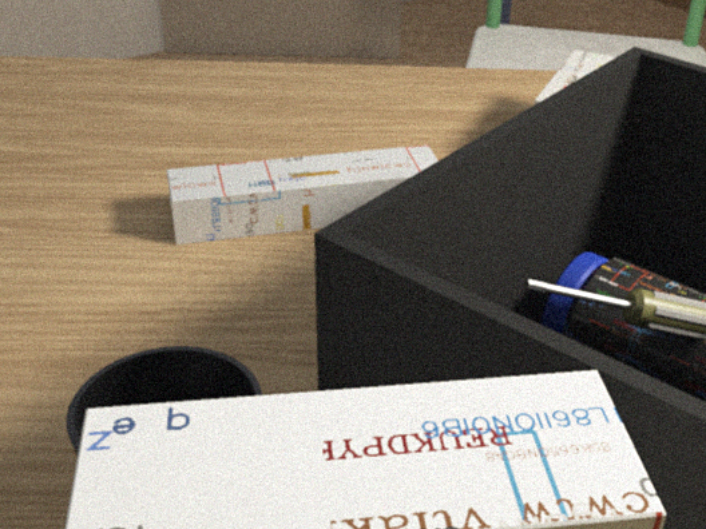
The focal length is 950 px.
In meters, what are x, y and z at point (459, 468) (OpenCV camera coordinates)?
(0.028, 0.054, 0.251)

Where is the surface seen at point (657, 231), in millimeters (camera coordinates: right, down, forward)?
(207, -22, 635)

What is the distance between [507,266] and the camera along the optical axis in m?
0.554

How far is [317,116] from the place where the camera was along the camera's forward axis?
0.899 meters

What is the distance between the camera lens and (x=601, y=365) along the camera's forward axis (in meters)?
0.337

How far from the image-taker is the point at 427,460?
25.3 cm

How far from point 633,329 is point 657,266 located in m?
0.135

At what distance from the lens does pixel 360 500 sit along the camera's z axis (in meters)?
0.242

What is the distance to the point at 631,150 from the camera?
622mm

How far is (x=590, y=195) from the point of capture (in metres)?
0.612

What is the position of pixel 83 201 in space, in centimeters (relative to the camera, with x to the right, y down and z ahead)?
(-21.2, -5.0, 76.6)

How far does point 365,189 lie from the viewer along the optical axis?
723mm

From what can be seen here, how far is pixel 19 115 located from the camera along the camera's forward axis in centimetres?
89.3
